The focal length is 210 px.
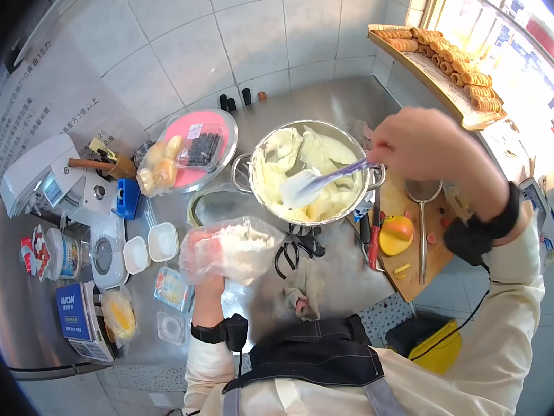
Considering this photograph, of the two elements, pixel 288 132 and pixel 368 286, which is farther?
pixel 368 286

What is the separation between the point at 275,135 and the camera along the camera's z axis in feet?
1.453

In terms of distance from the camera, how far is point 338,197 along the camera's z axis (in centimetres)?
51.6

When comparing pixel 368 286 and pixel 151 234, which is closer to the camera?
pixel 368 286

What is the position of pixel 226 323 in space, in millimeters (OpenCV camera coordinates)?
(-85, 187, 302)

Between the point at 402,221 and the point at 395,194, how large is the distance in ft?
0.323

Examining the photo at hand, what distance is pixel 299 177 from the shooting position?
1.082ft

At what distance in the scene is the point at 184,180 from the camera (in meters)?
0.537

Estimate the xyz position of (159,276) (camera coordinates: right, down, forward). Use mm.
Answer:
(-351, 200, 542)

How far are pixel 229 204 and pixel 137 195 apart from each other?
0.374m

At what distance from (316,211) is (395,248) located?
9.45 inches

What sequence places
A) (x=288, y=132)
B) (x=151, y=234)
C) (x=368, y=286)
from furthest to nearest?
1. (x=151, y=234)
2. (x=368, y=286)
3. (x=288, y=132)

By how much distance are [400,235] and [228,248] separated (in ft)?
1.468

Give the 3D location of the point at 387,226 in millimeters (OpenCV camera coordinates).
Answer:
(288, 49, 500)

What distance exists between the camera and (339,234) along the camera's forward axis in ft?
1.847

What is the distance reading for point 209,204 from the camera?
62.7 cm

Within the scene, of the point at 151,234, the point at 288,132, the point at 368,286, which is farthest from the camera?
the point at 151,234

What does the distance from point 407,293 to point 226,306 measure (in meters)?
0.501

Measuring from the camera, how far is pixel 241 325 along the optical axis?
29.8cm

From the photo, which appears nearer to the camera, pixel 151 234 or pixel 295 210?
pixel 295 210

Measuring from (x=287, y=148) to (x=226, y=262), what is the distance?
34.0cm

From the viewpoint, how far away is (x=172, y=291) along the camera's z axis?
0.529 meters

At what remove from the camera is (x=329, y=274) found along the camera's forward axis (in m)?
0.531
